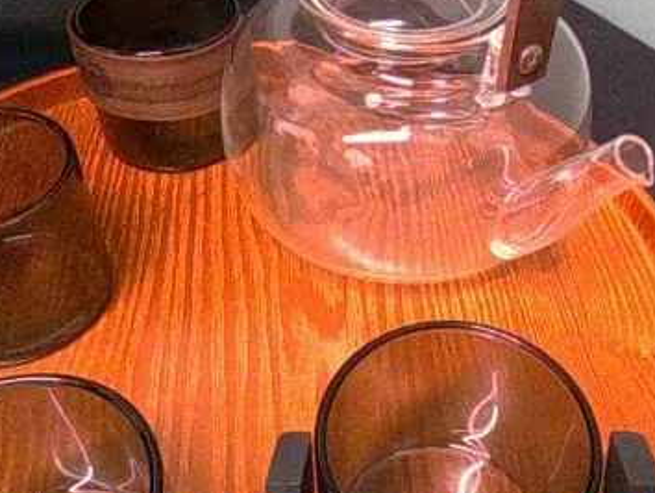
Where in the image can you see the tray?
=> (247, 317)
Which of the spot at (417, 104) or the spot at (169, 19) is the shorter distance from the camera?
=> the spot at (417, 104)
